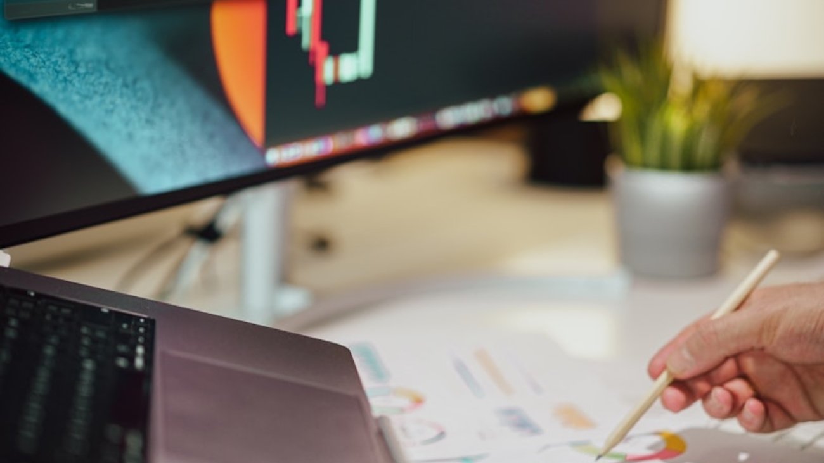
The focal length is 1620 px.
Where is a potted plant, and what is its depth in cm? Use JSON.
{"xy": [674, 158], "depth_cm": 146.5}
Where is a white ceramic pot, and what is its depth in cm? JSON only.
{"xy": [669, 220], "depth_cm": 146.2}
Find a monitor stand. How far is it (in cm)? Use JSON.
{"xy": [268, 256], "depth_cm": 133.2}
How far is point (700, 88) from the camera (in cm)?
147.9
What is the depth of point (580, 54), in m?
1.578
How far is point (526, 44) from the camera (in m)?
1.486
